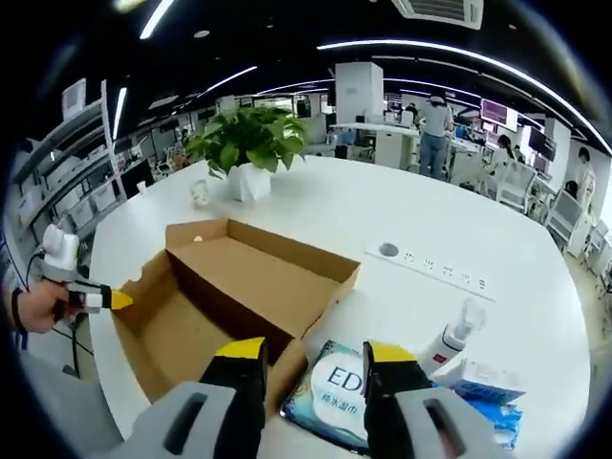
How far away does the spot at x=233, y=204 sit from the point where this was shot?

It's roughly 60.1 cm from the lens.

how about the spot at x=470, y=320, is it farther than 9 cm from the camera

yes

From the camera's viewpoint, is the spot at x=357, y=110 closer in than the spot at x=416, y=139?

no

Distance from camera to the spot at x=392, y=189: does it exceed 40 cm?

yes

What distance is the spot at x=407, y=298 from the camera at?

29.1 cm or so.

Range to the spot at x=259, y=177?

Maybe 58.3 cm.

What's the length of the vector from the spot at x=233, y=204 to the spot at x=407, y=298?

approx 55.8 cm

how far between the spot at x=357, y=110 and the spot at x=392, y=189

Around 475.9 cm, point to point.

